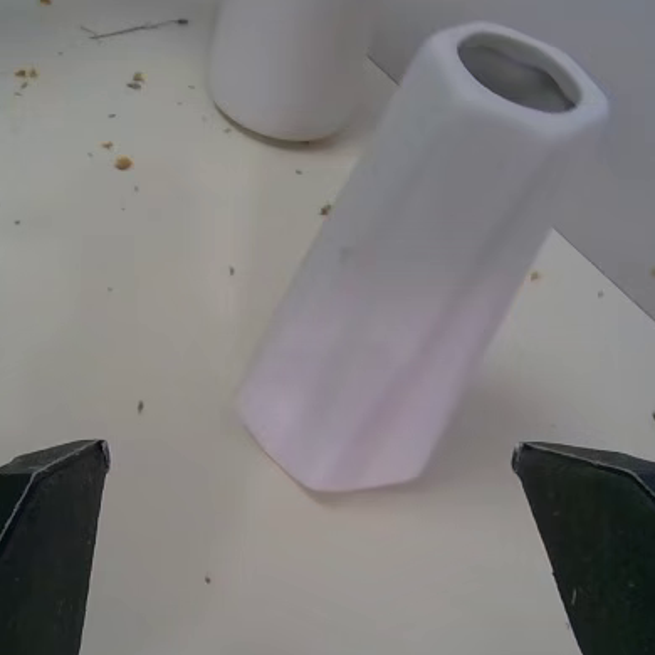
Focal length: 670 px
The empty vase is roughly 0.06 m across.
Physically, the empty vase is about 0.15 m in length.
